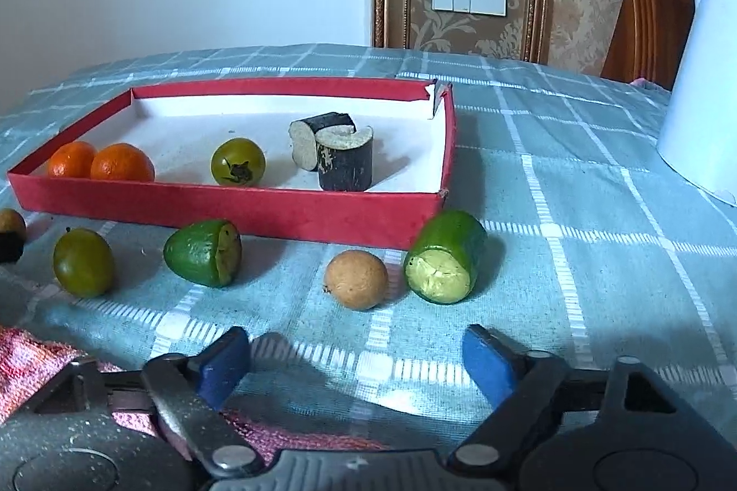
Question: What's the span of the green cut fruit at pixel x=442, y=262 along its longest direction?
(1) 0.043 meters
(2) 0.092 meters
Answer: 1

Question: I'm trying to figure out if the round brown fruit at pixel x=355, y=277 or the red box at pixel x=180, y=122 is closer to the camera. Which?
(1) the red box
(2) the round brown fruit
Answer: 2

Question: In the real world, how wide is the round brown fruit at pixel x=355, y=277?
(1) 0.027 meters
(2) 0.091 meters
(3) 0.049 meters
(4) 0.169 meters
Answer: 1

